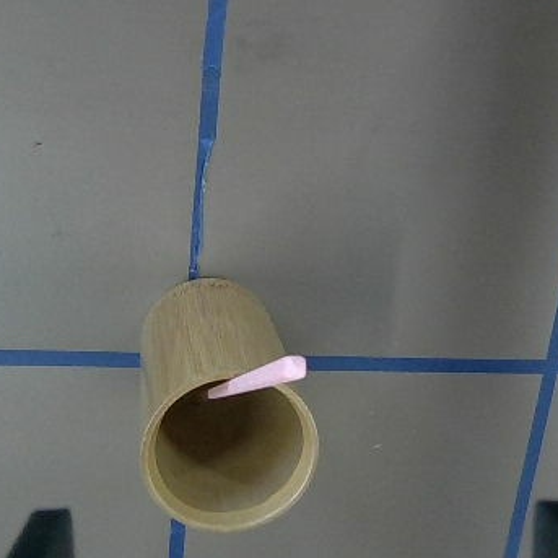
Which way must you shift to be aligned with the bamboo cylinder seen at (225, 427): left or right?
Left

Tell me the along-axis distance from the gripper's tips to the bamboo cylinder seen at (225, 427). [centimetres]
26.4 cm

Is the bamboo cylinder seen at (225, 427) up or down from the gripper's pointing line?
Down

